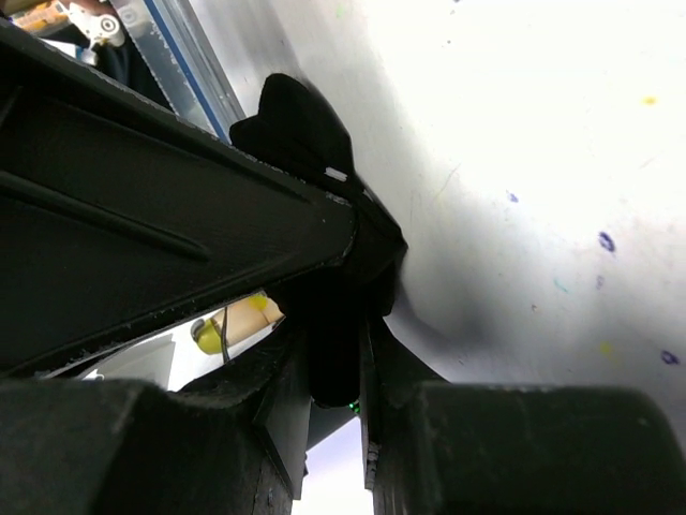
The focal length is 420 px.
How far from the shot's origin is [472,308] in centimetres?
8.5

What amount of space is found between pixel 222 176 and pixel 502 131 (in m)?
0.06

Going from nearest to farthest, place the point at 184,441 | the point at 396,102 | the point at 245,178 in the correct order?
the point at 184,441, the point at 396,102, the point at 245,178

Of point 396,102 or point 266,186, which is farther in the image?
point 266,186

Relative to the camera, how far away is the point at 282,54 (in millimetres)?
101

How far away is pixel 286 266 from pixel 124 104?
0.04m

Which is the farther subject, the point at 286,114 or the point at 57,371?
the point at 286,114

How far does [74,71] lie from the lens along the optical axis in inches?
2.88

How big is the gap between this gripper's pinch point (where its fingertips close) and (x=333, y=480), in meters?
0.48

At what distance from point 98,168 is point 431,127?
0.209 ft

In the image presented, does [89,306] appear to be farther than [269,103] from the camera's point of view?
No

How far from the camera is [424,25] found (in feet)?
0.17

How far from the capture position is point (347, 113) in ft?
0.29

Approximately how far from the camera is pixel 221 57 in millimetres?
164

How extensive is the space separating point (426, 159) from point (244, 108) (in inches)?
5.13

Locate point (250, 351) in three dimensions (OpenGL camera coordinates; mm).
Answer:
(-23, -22, -97)

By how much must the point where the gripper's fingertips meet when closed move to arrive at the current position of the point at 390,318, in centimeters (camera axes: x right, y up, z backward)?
(1.9, -0.4, -0.1)

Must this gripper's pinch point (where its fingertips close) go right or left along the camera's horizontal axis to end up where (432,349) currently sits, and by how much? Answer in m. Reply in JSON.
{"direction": "right", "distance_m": 0.029}

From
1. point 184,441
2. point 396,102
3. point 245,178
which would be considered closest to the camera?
point 184,441

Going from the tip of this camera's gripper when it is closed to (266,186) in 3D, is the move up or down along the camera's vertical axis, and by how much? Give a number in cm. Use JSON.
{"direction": "up", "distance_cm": 3.4}

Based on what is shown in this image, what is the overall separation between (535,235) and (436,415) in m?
0.03

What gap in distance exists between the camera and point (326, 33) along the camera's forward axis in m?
0.08

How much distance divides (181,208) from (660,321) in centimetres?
8.1

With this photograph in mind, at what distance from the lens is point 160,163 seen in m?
0.09

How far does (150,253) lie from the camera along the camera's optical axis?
84mm

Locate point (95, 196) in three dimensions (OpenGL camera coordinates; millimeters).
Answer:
(-49, 11, -81)

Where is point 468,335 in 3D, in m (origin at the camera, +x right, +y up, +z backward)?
(0.026, -0.018, -0.095)
